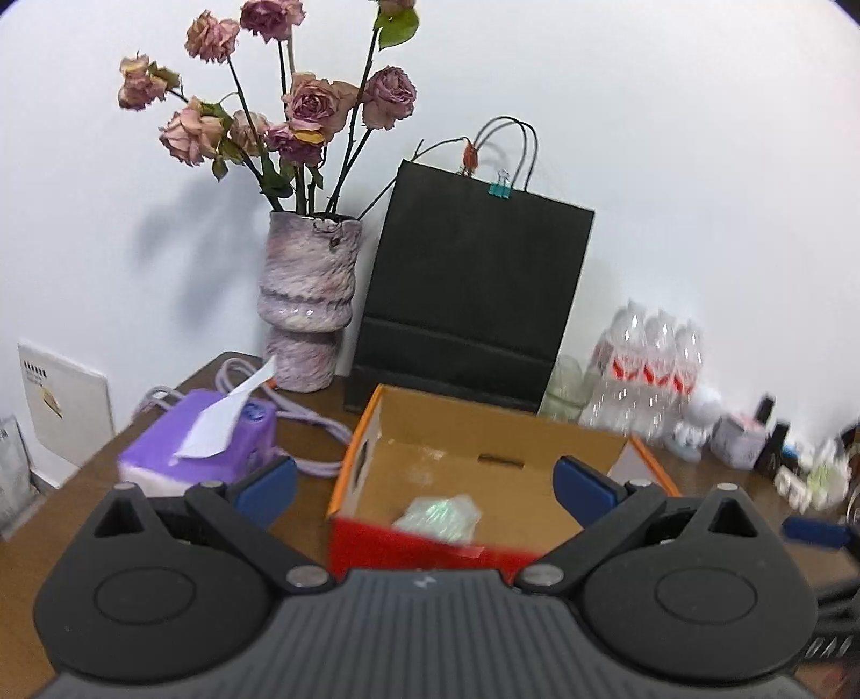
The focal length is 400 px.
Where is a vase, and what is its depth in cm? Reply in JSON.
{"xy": [309, 270], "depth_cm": 47.1}
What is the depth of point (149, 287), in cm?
61.4
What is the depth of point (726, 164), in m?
0.493
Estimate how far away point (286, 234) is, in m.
0.455
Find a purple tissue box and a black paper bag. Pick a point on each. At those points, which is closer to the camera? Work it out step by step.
Purple tissue box: at (144, 464), depth ≈ 24.5 cm
Black paper bag: at (476, 275), depth ≈ 48.5 cm
Compare the depths: 24.5 < 48.5
Closer to the camera: purple tissue box
